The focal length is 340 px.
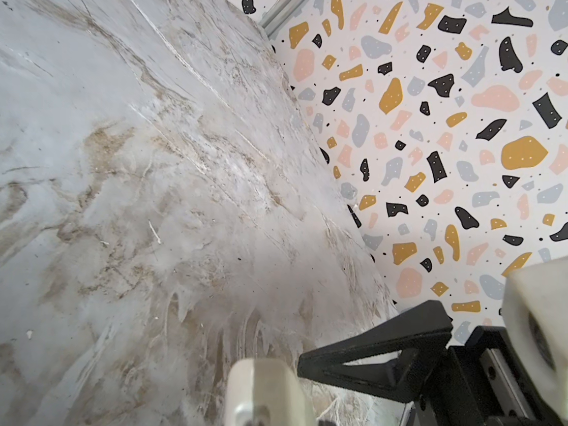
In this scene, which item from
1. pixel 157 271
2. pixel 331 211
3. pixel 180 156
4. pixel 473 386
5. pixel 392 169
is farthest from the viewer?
pixel 392 169

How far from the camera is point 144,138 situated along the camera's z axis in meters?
0.304

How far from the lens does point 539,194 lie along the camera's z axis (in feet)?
2.039

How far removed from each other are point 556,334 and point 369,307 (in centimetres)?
48.1

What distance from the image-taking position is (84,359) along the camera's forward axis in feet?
0.592

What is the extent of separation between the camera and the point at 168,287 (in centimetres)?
24.8

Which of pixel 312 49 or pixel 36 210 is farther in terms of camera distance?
pixel 312 49

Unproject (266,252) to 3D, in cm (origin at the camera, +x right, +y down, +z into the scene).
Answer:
(-2.1, 4.3, 37.6)

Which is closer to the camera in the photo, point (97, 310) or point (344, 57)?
point (97, 310)

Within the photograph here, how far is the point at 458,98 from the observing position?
0.668 metres

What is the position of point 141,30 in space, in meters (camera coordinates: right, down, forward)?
(-0.152, -0.179, 0.379)

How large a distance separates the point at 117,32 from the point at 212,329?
0.921 ft

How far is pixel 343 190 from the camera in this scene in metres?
0.766

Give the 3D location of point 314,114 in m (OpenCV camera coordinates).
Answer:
(0.064, -0.199, 0.785)

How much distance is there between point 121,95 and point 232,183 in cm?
13.4

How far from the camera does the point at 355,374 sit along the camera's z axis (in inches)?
7.35

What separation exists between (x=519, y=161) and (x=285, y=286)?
0.515m

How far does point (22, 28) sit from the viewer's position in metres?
0.255

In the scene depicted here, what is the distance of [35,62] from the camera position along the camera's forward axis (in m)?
0.250

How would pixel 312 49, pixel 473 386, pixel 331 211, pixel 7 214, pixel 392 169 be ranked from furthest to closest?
pixel 312 49 > pixel 392 169 > pixel 331 211 > pixel 7 214 > pixel 473 386

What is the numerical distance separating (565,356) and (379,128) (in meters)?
0.685

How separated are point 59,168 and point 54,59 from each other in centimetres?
9.4

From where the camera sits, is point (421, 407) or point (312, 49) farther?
point (312, 49)
